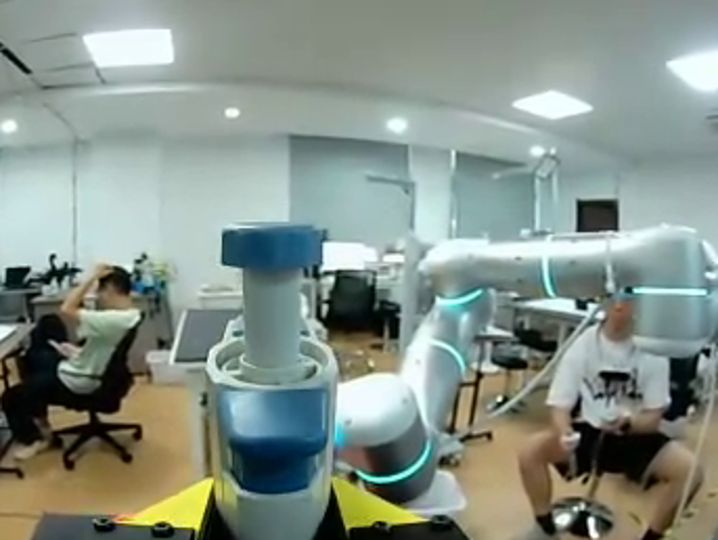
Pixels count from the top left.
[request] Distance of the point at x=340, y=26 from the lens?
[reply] 2.64 m
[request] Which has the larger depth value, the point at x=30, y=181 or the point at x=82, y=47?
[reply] the point at x=30, y=181
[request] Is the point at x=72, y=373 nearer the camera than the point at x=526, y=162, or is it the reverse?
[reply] the point at x=72, y=373
